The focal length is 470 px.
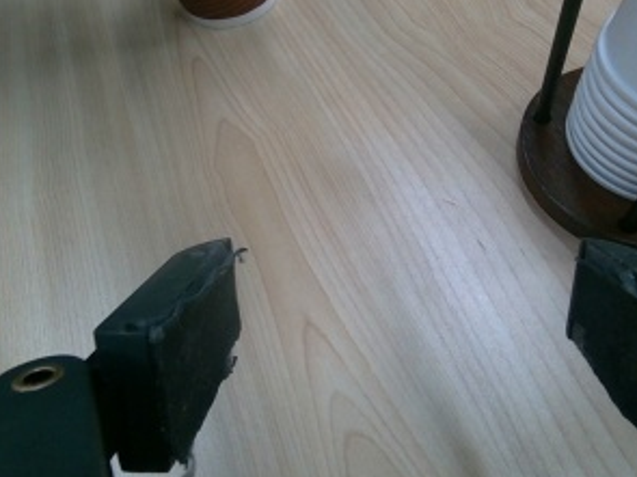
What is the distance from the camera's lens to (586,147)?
18.3cm

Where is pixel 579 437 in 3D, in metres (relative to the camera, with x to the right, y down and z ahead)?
(0.090, 0.069, 0.152)

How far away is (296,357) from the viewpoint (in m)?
0.186

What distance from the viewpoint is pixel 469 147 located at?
0.222 m

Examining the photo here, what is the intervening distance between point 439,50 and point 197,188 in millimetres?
153

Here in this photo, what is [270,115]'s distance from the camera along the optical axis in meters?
0.255

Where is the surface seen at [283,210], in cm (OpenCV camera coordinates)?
(-1.5, -1.3, 22.2)

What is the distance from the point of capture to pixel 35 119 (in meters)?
0.285

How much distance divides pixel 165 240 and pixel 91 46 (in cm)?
16.7

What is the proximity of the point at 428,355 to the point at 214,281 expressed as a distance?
0.117 metres

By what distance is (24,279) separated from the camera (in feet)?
0.749

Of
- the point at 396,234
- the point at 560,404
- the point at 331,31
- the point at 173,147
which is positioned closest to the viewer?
the point at 560,404

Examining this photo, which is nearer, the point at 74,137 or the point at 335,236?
the point at 335,236

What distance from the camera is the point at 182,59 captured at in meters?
0.292

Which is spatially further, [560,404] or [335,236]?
[335,236]

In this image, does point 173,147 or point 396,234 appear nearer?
point 396,234

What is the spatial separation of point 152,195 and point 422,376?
157 mm

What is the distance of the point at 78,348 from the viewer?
20.5cm

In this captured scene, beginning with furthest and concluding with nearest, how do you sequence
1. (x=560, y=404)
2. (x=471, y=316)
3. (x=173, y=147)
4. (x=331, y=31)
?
(x=331, y=31) → (x=173, y=147) → (x=471, y=316) → (x=560, y=404)

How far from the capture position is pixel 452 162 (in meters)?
0.219

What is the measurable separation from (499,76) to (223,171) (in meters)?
0.153

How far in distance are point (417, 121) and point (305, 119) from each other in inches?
2.31

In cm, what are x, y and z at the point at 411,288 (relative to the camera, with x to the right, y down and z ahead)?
(3.9, 2.1, 19.1)
